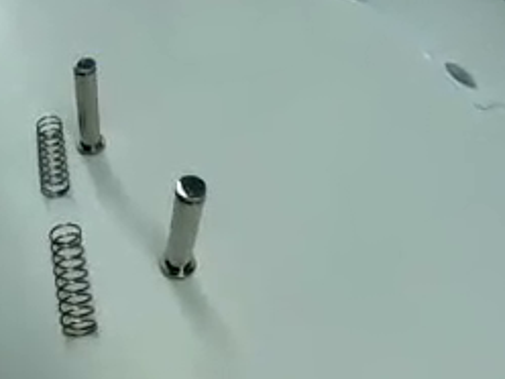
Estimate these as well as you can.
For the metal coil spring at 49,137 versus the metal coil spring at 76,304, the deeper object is the metal coil spring at 49,137.
